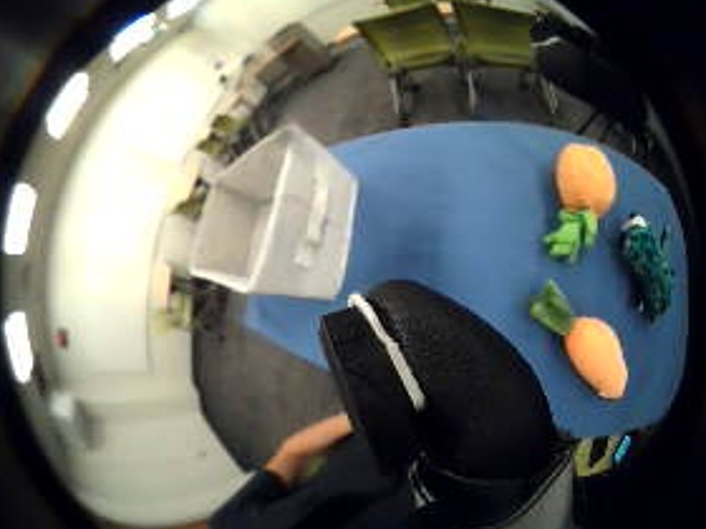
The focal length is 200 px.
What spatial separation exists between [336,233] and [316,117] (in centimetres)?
213.5

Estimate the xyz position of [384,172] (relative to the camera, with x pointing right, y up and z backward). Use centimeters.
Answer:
(6.0, 16.3, -33.0)

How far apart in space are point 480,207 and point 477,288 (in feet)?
0.37

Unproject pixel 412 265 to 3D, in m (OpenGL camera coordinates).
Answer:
(0.086, -0.002, -0.280)

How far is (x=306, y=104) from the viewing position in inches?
75.83

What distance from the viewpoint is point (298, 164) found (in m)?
0.23

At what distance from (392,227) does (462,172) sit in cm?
14.2

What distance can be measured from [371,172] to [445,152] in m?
0.13

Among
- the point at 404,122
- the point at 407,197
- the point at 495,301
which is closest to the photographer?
the point at 495,301

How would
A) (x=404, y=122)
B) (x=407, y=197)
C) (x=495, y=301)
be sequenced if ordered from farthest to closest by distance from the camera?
(x=404, y=122)
(x=407, y=197)
(x=495, y=301)

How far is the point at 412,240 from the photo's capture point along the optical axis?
286mm

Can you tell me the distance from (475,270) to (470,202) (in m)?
0.10

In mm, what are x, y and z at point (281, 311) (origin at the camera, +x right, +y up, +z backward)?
(-147, -98, -382)

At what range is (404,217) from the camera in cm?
29.9

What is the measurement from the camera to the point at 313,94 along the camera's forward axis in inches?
75.08

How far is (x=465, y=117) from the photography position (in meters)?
0.98

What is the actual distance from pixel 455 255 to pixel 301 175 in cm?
23.0

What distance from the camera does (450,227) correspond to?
26.4 centimetres

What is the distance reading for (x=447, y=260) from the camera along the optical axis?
0.26 metres

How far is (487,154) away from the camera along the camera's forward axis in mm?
248

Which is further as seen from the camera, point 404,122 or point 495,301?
point 404,122

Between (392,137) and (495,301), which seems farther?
(392,137)
